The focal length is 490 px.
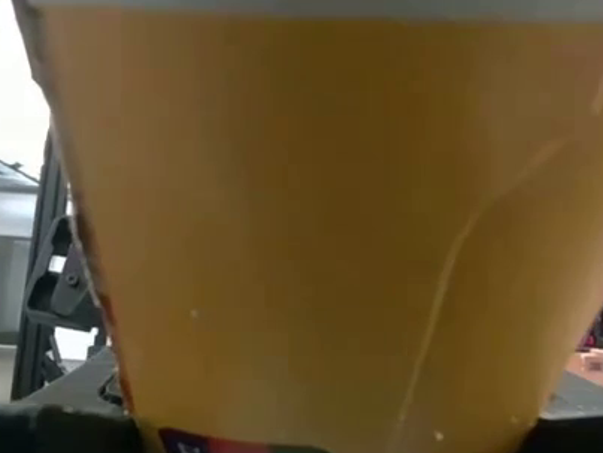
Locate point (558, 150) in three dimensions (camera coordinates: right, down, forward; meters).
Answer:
(0.022, -0.007, 0.044)

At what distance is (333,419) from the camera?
5.8 cm

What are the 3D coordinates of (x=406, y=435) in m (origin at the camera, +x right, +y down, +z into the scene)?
(0.012, 0.025, 0.059)

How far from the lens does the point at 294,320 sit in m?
0.05

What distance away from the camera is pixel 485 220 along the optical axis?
4.6 cm

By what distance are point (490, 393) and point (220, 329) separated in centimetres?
3.1

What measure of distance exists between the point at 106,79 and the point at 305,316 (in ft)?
0.10

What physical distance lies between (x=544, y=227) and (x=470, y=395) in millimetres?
21

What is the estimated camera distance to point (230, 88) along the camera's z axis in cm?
4.0

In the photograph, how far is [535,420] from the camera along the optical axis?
59 mm

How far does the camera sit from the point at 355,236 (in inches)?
1.81

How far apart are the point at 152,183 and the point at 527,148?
33mm

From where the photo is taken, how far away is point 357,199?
0.04 meters

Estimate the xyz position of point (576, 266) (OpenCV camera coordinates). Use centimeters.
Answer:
(2.7, 0.4, 5.0)

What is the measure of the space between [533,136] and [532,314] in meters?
0.02

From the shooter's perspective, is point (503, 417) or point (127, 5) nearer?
point (127, 5)

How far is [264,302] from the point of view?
5.0 centimetres

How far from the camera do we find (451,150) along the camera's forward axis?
0.04 meters

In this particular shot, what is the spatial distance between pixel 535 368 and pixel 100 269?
0.05 metres
